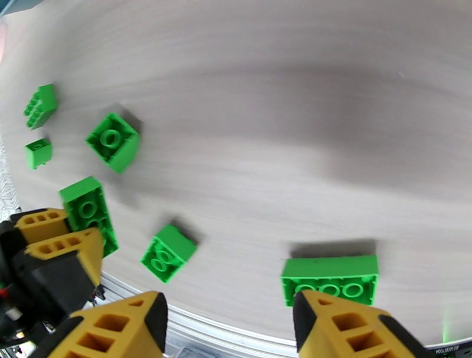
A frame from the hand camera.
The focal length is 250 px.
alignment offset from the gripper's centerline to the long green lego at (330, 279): 5.8 cm right, 3.4 cm down
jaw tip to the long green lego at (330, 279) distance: 7.7 cm
